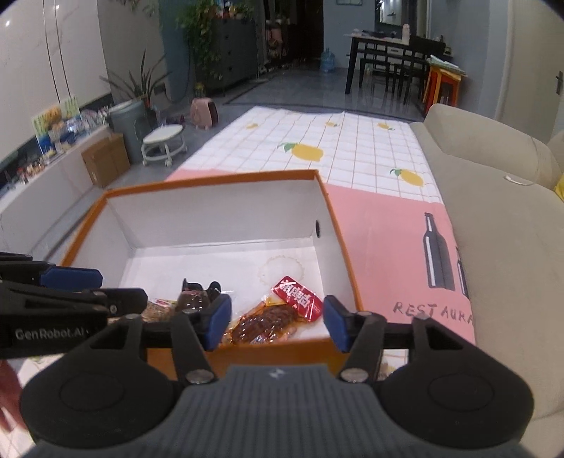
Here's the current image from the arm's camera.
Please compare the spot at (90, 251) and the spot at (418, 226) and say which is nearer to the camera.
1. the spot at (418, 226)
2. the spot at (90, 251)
2. the spot at (90, 251)

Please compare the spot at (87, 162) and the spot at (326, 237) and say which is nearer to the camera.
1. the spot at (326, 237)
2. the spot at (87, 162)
1. the spot at (326, 237)

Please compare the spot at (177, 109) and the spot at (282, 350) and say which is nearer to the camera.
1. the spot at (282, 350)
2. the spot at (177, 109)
1. the spot at (282, 350)

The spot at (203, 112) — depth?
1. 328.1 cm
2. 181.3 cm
2. 181.3 cm

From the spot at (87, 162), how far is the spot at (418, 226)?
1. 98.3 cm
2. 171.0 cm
2. 171.0 cm

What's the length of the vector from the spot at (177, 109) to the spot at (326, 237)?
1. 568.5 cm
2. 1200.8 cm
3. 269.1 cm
3. 269.1 cm

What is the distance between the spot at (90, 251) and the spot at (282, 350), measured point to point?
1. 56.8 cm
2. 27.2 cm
2. 27.2 cm

